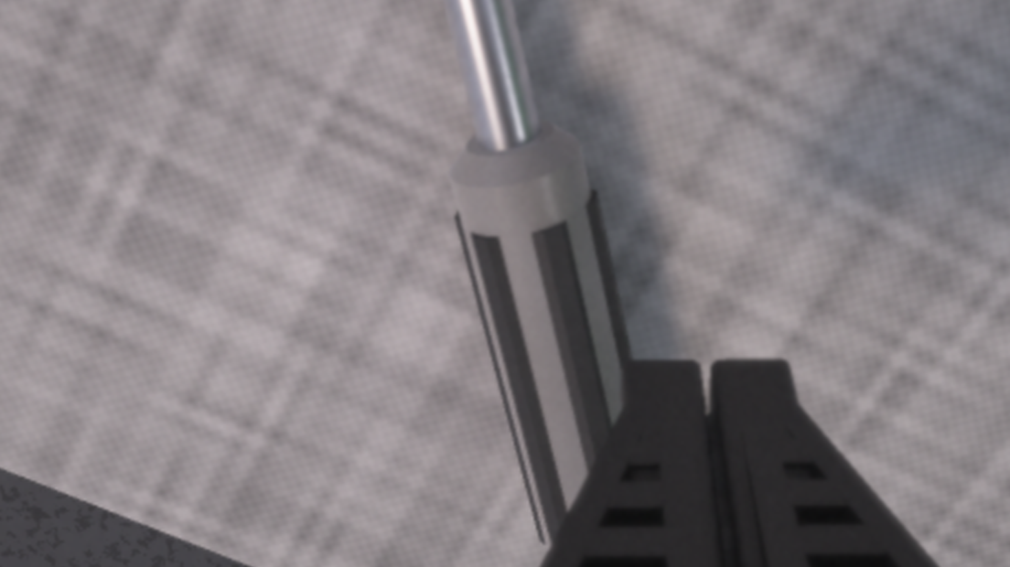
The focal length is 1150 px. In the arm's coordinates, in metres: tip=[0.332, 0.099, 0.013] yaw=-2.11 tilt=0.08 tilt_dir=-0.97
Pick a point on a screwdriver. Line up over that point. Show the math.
Screwdriver: pixel (514, 175)
Where the gripper would land: (671, 232)
Error right in the picture ≈ -0.022 m
Error up in the picture ≈ 0.017 m
Picture right, in the arm's axes = (cos(yaw), sin(yaw)) = (cos(-2.11), sin(-2.11)) = (-0.513, -0.858)
Picture up, in the arm's axes = (-sin(yaw), cos(yaw)) = (0.858, -0.513)
Move = error right × picture right + error up × picture up = -0.022 × (-0.513, -0.858) + 0.017 × (0.858, -0.513) = (0.026, 0.010) m
Target = tip + move = (0.332, 0.099) + (0.026, 0.010) = (0.358, 0.109) m
Length of the move = √(0.026² + 0.010²) = 0.028 m
Lined up already (within 0.02 m)? 0.028 ≥ 0.02, so no
